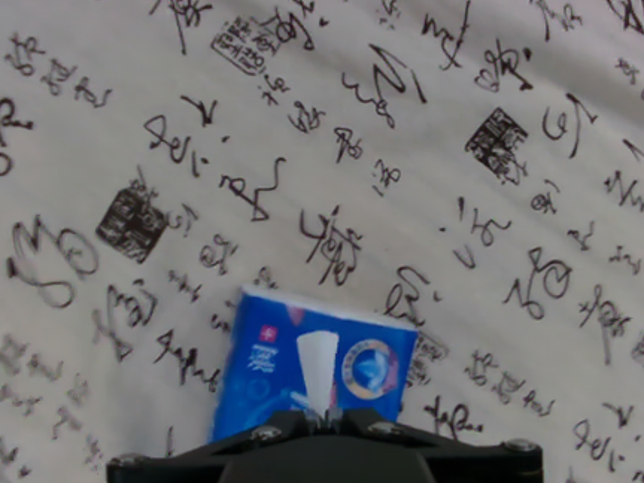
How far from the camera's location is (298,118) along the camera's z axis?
38.2 centimetres

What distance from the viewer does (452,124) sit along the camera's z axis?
395 mm

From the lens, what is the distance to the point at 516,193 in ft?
1.328

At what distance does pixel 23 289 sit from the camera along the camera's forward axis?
35.8 centimetres

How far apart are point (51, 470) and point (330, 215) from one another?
0.205m

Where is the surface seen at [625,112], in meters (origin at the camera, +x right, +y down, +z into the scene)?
(0.187, -0.079, 0.415)

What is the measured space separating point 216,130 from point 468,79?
0.149 meters

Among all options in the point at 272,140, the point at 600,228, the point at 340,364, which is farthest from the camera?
the point at 600,228

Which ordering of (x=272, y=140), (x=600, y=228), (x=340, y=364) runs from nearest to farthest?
(x=340, y=364), (x=272, y=140), (x=600, y=228)

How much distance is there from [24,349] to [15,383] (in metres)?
0.019

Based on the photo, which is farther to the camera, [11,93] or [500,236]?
[500,236]

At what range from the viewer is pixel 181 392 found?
0.373m

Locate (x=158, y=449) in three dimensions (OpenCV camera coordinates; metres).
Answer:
(-0.090, 0.114, 0.370)

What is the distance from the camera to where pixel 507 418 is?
0.404 meters

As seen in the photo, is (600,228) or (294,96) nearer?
(294,96)

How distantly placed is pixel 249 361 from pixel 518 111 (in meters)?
0.216

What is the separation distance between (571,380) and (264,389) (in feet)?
0.647

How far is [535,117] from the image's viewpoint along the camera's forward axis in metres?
0.404

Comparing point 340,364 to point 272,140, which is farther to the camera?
point 272,140

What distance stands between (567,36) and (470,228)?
13.0 centimetres

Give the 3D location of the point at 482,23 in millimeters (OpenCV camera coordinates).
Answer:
(94, -128, 396)

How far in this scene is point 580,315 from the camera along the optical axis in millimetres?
411

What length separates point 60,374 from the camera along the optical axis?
1.188ft
